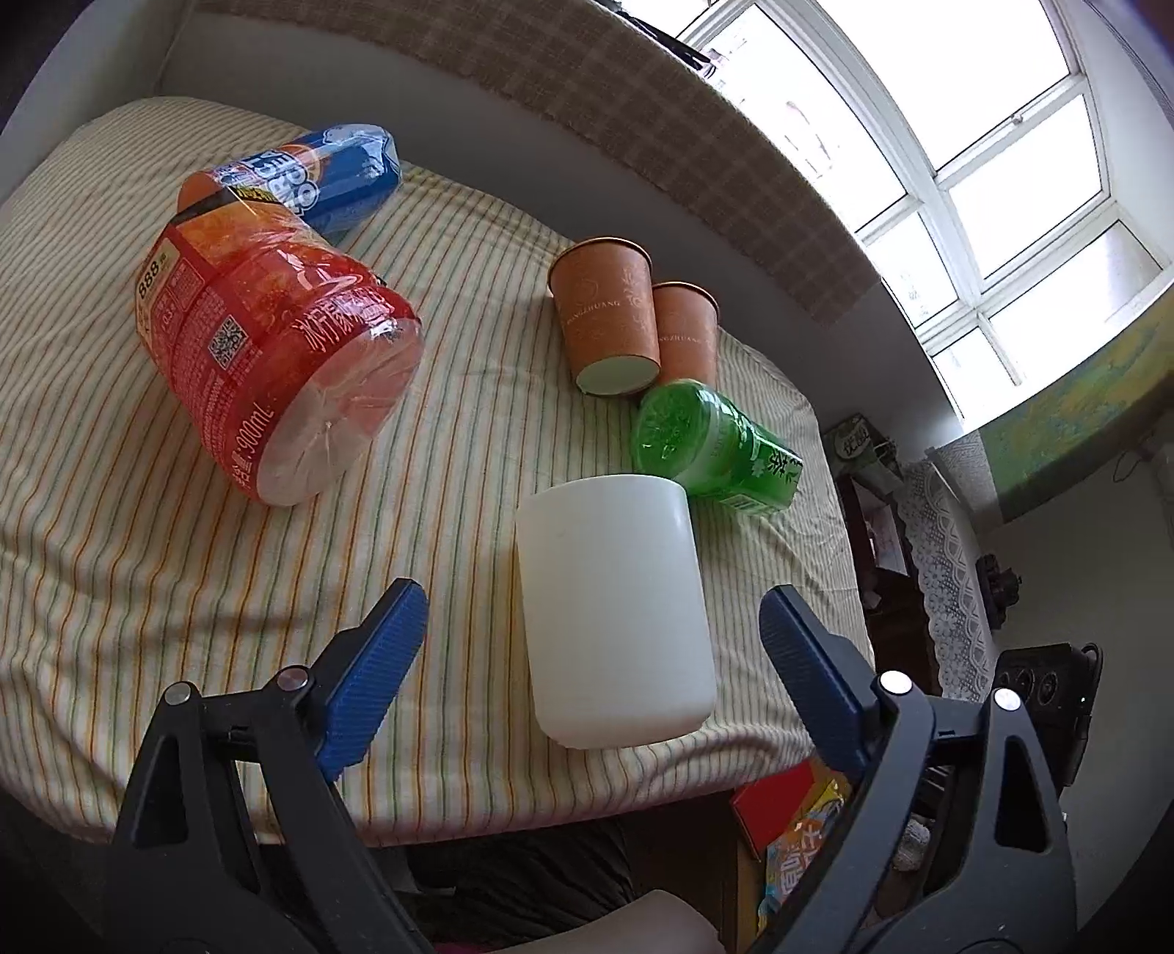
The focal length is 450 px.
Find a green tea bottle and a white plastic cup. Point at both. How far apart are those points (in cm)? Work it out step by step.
Green tea bottle: pixel (716, 445), depth ~ 23.6 cm
White plastic cup: pixel (617, 610), depth ~ 14.1 cm
Offset in the image plane ~ 8.3 cm
Depth offset = 23.6 - 14.1 = 9.5 cm
Straight-line distance = sqrt(offset in the image plane**2 + depth offset**2) = sqrt(8.3**2 + 9.5**2) = 12.6 cm
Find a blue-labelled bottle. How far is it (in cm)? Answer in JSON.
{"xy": [323, 180], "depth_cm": 15.6}
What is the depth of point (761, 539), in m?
0.332
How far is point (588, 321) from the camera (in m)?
0.251
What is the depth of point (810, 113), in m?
0.864
